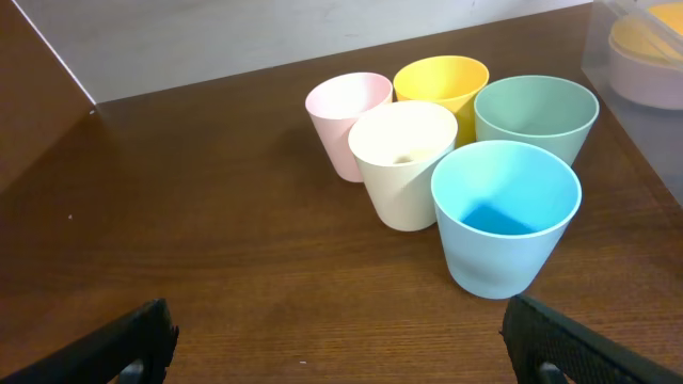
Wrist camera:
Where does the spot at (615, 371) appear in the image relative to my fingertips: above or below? below
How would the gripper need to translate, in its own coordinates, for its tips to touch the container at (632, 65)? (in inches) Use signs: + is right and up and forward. [9.9, 1.6, 9.7]
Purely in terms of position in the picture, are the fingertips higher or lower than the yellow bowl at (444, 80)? lower
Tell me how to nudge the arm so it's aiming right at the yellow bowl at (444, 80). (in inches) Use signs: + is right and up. [3.7, 1.0]
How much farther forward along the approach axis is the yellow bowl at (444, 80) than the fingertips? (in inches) 10.4
